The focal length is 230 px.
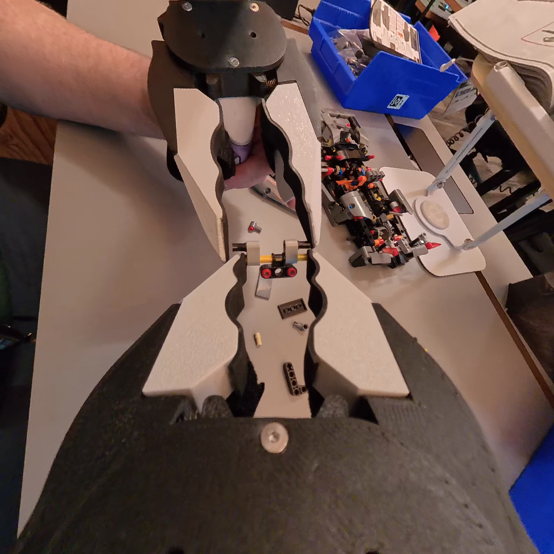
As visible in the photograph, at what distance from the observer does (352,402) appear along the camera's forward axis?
6.4 cm

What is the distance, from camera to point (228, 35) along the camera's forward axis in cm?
13.8

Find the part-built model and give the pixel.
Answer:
(368, 204)

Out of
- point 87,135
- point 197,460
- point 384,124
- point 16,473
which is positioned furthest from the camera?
point 384,124

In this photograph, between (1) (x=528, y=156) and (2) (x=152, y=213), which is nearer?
(2) (x=152, y=213)

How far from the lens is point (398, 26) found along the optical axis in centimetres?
53.0

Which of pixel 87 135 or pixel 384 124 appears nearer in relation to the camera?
pixel 87 135

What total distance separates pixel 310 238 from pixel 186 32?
138 mm

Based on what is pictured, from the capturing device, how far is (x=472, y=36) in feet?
1.100

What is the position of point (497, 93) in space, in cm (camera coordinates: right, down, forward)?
(28.1, -23.5, 29.6)

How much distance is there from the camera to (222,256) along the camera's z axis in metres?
0.133

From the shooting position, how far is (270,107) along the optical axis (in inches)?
5.59

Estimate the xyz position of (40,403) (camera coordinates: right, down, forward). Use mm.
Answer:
(-168, 90, 165)

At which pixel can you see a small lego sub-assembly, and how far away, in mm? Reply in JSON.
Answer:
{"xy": [279, 271], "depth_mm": 147}

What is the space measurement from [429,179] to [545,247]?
2.786 feet

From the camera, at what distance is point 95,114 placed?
239 millimetres

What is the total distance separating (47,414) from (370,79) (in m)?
0.633

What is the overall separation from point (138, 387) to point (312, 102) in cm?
17.4

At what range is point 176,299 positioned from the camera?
0.735ft
